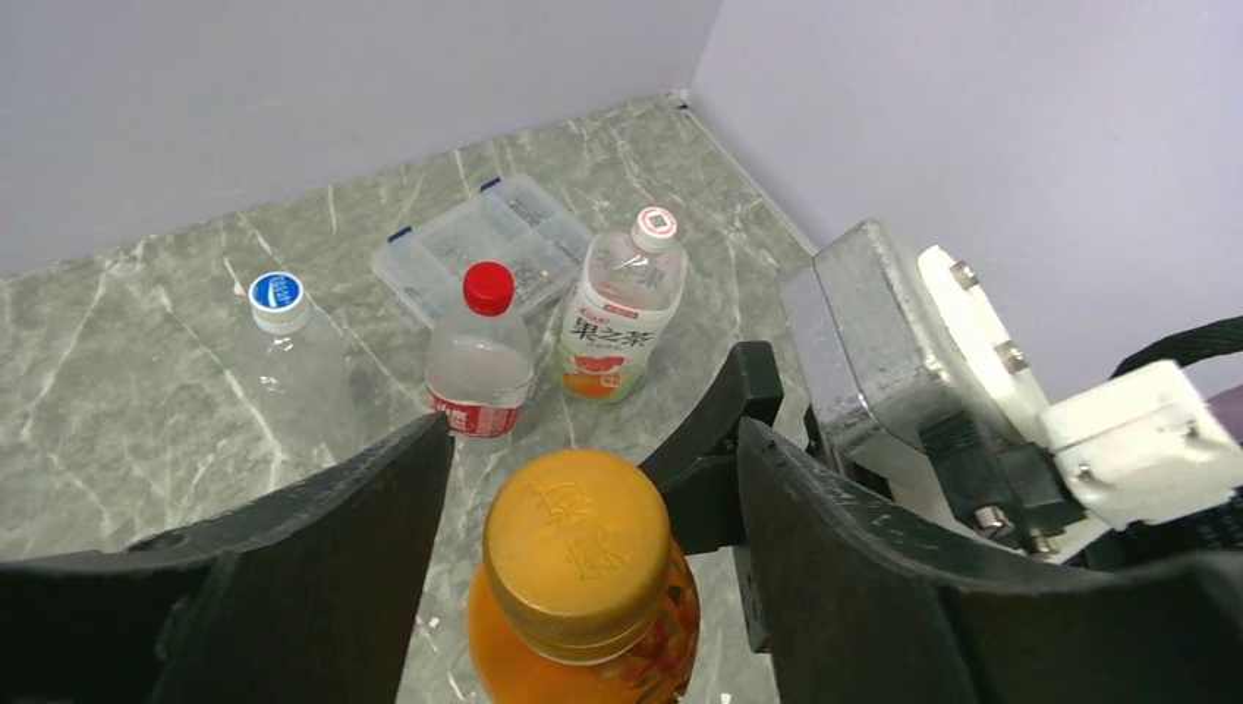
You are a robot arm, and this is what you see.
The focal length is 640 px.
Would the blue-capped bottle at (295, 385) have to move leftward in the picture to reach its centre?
no
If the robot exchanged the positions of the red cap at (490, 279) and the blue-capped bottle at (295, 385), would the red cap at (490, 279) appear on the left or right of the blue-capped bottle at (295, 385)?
left
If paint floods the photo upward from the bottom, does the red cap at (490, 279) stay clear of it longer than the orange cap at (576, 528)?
yes
